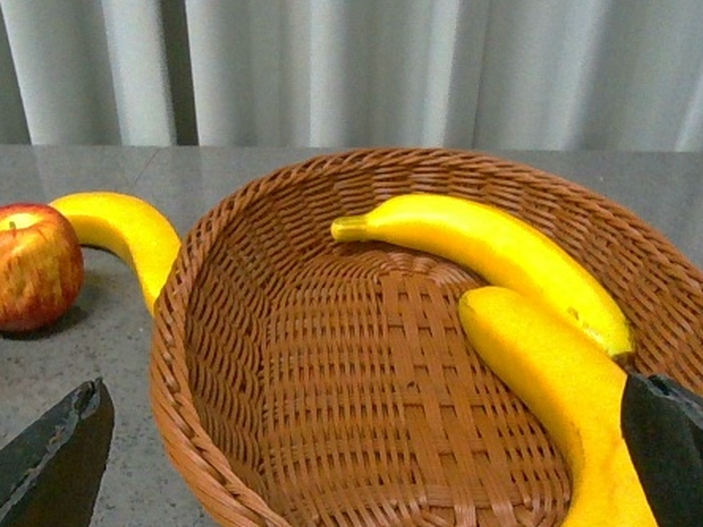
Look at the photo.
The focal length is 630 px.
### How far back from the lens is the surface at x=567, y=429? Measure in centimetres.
26.5

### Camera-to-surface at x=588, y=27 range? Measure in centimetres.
60.3

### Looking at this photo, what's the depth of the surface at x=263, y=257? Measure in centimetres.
38.5

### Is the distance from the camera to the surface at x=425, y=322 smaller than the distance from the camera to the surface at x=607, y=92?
Yes

